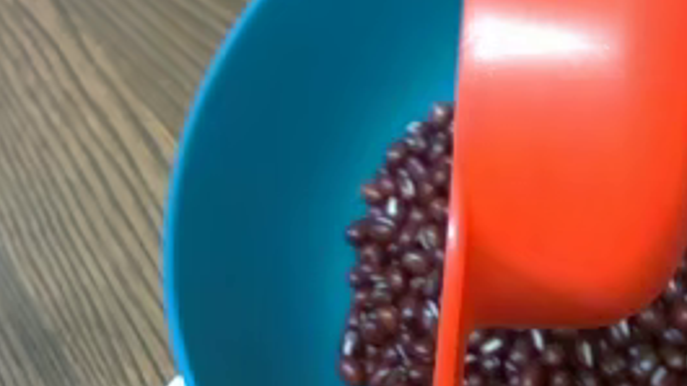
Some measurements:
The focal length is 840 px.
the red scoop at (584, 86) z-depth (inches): 3
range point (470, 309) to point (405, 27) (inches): 5
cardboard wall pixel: not found
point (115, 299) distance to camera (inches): 12
